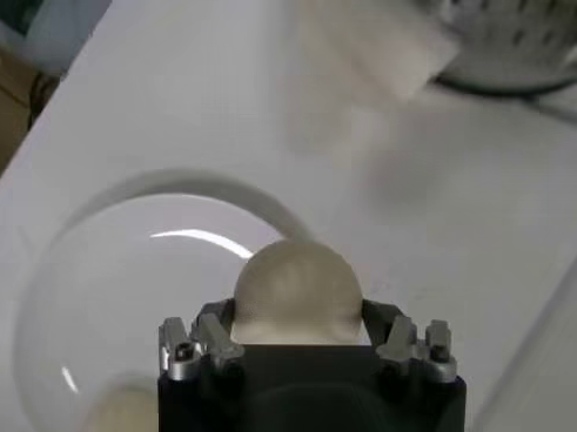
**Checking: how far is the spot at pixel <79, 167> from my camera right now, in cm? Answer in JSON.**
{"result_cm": 39.3}

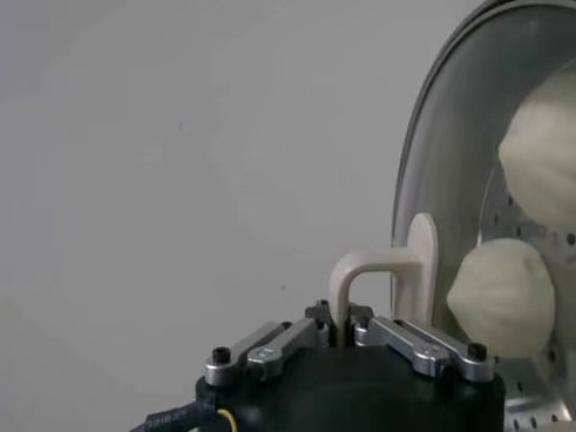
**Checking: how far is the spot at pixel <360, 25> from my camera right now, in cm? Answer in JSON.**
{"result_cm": 51.8}

